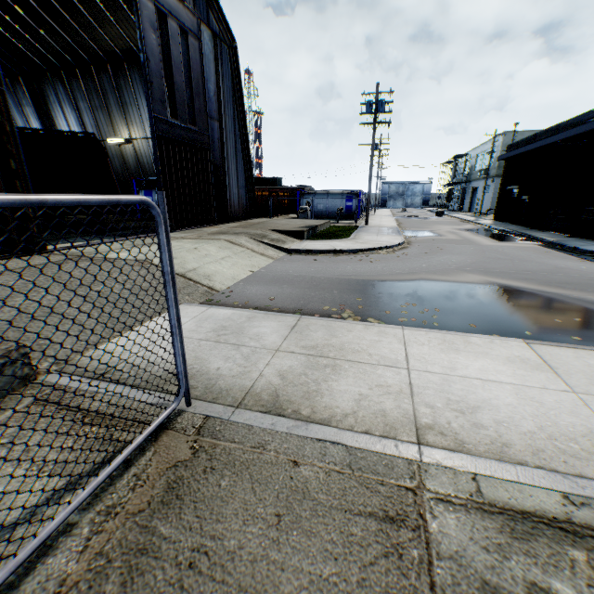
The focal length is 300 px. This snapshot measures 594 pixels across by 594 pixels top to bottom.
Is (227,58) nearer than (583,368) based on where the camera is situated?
No

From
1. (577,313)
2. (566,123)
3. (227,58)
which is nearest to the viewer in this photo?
(577,313)

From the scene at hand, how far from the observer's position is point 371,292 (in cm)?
783

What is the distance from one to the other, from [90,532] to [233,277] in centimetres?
728

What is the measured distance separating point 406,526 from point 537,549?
2.70 feet

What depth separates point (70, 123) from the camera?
24594mm

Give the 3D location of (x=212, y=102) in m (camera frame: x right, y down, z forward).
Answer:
(-4.98, -11.40, 17.41)

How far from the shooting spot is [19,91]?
957 inches

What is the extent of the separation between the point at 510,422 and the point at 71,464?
13.6ft

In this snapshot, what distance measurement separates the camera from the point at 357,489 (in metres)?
2.33

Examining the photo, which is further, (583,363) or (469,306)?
(469,306)

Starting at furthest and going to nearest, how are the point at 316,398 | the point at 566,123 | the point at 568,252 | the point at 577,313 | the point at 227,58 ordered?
the point at 566,123 → the point at 227,58 → the point at 568,252 → the point at 577,313 → the point at 316,398

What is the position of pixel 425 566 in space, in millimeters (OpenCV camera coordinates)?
(800, 1677, 1848)

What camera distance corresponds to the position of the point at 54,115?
80.6ft

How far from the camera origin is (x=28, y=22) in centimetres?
1920

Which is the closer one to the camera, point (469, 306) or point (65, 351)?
point (65, 351)

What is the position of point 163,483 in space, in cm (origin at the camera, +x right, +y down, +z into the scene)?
(-107, 149, 238)

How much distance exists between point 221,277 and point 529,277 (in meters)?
9.68

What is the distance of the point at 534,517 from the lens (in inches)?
84.1

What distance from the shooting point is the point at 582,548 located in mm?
1950

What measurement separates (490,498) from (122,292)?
21.9ft

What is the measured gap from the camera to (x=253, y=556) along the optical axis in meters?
1.90

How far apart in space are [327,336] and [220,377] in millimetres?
1890
